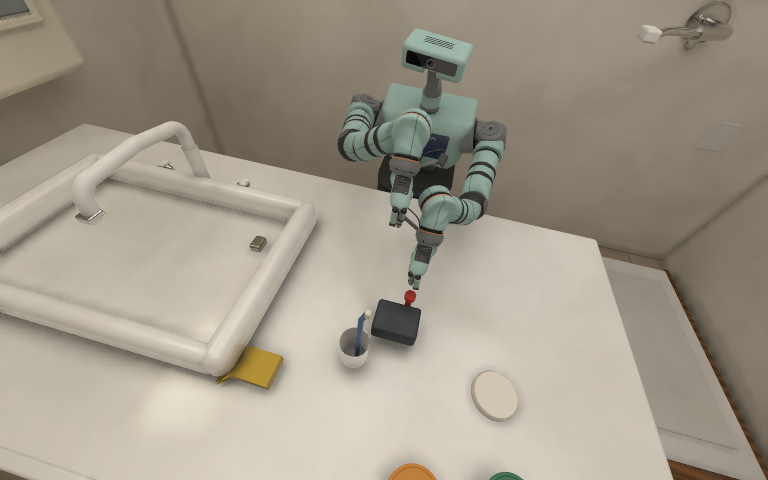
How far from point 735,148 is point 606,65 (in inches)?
33.17

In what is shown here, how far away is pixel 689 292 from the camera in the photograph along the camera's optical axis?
6.147 ft

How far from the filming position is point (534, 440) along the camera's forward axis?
25.49 inches

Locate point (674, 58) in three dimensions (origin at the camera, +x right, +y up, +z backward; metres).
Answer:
(1.308, 0.817, -1.354)

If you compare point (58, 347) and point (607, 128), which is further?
point (607, 128)

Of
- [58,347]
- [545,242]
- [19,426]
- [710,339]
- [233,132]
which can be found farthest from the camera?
[233,132]

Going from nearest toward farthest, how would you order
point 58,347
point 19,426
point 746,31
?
point 19,426 < point 58,347 < point 746,31

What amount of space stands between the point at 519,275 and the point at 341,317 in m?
0.565

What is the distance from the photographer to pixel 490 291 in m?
0.893

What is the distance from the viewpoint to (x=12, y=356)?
66.3 cm

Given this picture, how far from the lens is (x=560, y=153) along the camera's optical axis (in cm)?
177.9

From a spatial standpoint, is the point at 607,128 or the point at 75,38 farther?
the point at 607,128

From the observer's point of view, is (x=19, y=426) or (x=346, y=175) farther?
(x=346, y=175)

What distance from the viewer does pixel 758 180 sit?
5.352 feet

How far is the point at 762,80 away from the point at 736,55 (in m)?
0.187

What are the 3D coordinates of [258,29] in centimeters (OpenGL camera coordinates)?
(-70.1, 117.7, -168.1)

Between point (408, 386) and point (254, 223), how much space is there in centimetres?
68.6

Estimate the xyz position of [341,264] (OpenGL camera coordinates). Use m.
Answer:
(-0.128, -0.074, -0.908)

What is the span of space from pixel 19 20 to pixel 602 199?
279.4 cm

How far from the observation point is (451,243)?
1006mm

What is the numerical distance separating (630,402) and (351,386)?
2.184ft

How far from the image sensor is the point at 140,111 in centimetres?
169.4

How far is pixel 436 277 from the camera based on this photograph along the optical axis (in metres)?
0.908
